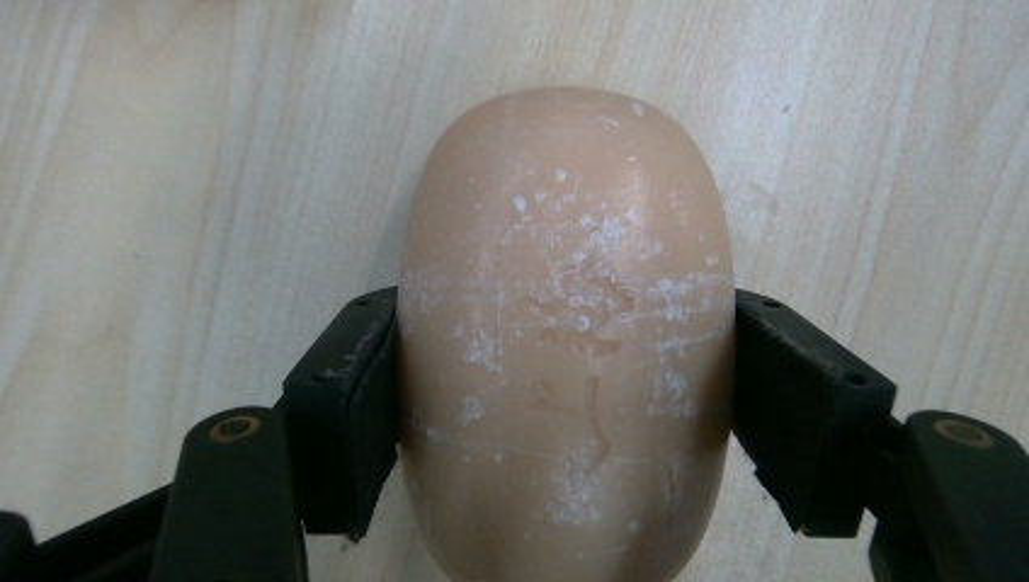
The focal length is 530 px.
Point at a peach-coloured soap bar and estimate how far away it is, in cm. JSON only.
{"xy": [566, 280], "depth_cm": 7.3}
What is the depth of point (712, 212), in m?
0.082
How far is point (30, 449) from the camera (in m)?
0.119
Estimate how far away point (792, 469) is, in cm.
7.4
